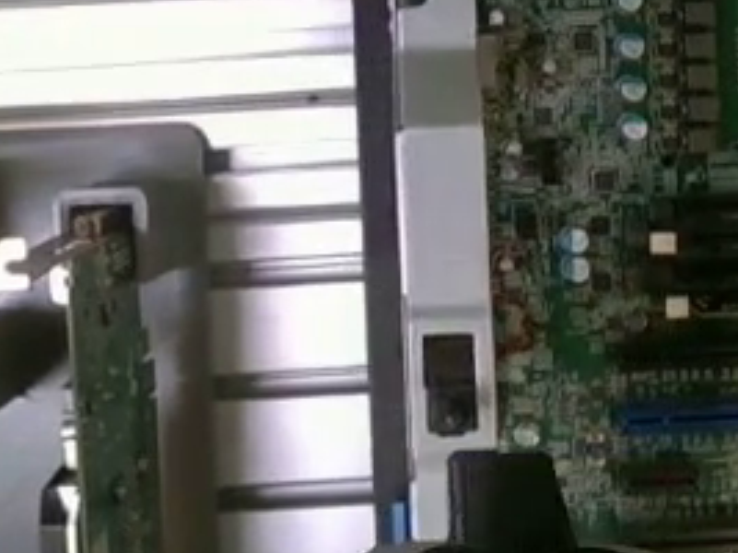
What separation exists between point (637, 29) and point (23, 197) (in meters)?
0.214

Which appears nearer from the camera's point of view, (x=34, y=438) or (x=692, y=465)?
(x=692, y=465)

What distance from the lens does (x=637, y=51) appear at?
1.110 ft

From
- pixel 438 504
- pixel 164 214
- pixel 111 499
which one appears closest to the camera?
pixel 438 504

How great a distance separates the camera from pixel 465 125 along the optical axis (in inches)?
8.06

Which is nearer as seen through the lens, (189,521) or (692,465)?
(692,465)

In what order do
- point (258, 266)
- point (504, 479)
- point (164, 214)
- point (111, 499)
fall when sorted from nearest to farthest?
1. point (504, 479)
2. point (111, 499)
3. point (164, 214)
4. point (258, 266)

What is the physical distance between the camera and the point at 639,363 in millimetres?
354

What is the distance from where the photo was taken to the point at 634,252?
13.97 inches

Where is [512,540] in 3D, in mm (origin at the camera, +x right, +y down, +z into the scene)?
(17, 31, 134)

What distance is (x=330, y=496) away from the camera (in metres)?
0.393

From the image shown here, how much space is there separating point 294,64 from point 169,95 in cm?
4.4

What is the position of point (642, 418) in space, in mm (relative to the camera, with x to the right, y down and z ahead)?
(89, 45, 357)

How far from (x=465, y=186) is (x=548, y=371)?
0.553ft

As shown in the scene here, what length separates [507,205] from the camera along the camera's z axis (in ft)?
1.160

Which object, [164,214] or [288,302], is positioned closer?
[164,214]

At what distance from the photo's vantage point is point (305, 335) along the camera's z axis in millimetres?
386

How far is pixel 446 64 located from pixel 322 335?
18.4 cm

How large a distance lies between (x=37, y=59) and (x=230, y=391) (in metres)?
0.133

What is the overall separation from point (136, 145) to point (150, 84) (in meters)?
0.022

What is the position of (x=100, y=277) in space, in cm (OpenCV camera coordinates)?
(-7.7, 0.0, 32.1)

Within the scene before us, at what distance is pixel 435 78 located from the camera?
0.213 metres

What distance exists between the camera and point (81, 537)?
1.038 ft
